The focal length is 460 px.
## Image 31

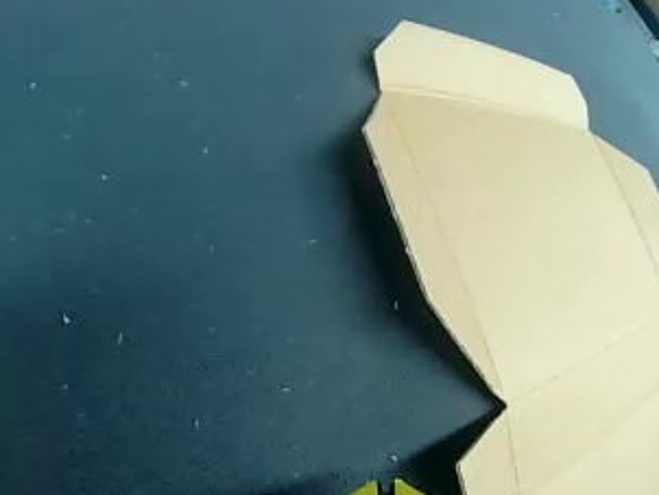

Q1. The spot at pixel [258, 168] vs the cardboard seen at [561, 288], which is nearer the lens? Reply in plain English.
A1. The spot at pixel [258, 168], I think.

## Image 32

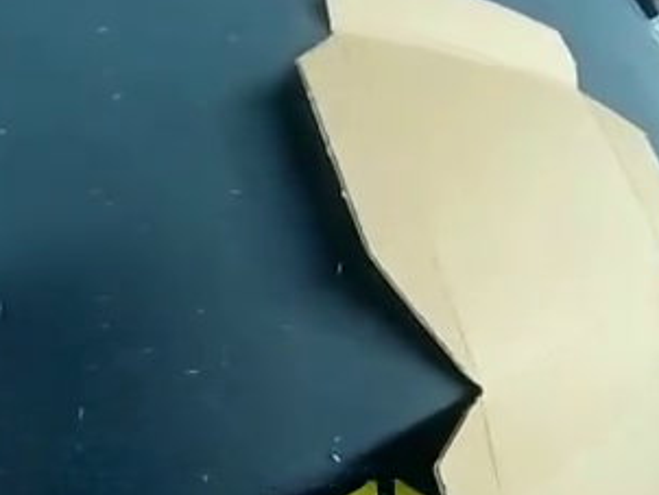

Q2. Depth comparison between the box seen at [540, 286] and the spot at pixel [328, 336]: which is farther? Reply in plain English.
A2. The farther one is the box seen at [540, 286].

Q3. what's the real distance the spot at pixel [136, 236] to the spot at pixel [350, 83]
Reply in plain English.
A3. 88 mm or so.

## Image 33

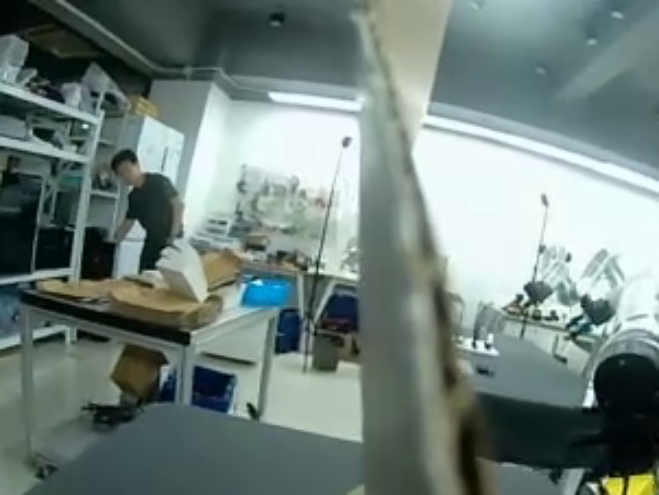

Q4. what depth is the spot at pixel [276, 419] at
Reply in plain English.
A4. Its depth is about 2562 mm.

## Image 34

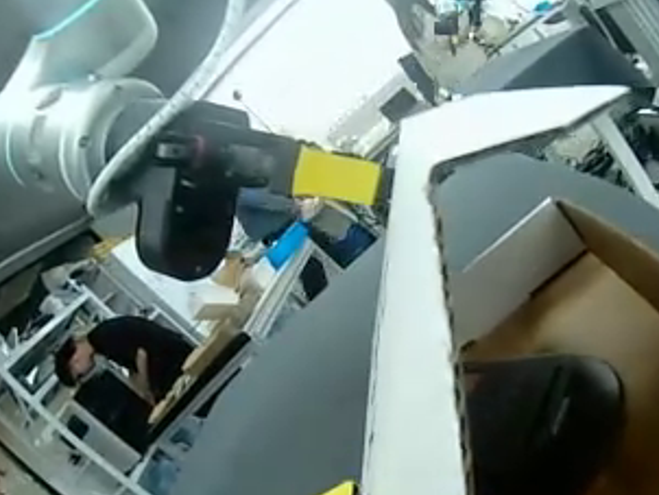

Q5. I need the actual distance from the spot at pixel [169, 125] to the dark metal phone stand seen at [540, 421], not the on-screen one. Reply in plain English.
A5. I get 242 mm.

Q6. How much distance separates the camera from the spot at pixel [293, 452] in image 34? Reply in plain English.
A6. The depth is 380 mm.

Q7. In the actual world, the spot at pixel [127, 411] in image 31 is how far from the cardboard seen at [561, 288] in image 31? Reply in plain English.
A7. Looks like 187 mm.

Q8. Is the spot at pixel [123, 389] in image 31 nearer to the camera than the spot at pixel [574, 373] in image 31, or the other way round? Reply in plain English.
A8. The spot at pixel [123, 389] in image 31 sits closer.

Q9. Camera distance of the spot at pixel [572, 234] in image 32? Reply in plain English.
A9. Its depth is about 184 mm.

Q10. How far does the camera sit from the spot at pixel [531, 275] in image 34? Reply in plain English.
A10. Roughly 262 mm.

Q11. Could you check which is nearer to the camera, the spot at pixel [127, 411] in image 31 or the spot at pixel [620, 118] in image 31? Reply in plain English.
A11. The closer one is the spot at pixel [127, 411] in image 31.

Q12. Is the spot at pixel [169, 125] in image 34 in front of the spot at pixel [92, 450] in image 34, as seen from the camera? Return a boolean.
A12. true

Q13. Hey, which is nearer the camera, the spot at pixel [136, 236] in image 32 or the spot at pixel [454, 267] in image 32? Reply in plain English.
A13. That's the spot at pixel [136, 236] in image 32.

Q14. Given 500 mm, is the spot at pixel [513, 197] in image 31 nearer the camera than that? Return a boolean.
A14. true

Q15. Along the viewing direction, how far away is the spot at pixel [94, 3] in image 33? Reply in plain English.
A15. Its depth is about 3012 mm.

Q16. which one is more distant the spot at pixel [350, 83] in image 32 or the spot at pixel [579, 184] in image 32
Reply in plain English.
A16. It's the spot at pixel [579, 184] in image 32.

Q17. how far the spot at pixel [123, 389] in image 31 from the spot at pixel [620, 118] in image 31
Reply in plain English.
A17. Roughly 417 mm.

